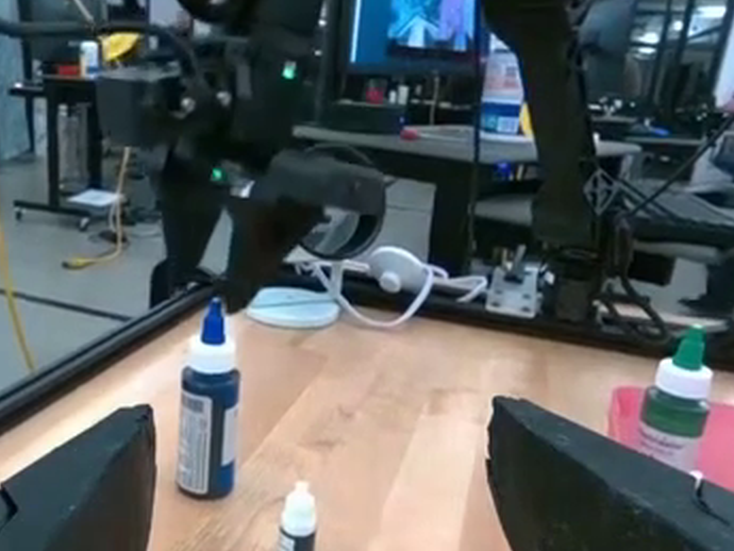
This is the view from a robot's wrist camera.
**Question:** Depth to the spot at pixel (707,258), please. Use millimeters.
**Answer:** 946 millimeters

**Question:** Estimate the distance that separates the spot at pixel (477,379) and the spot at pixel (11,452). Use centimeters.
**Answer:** 37.5 centimeters

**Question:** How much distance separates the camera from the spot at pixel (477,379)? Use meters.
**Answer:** 0.606 meters

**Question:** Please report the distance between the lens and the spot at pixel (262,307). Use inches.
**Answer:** 27.6 inches

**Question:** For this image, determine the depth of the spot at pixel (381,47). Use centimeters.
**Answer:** 119.8 centimeters

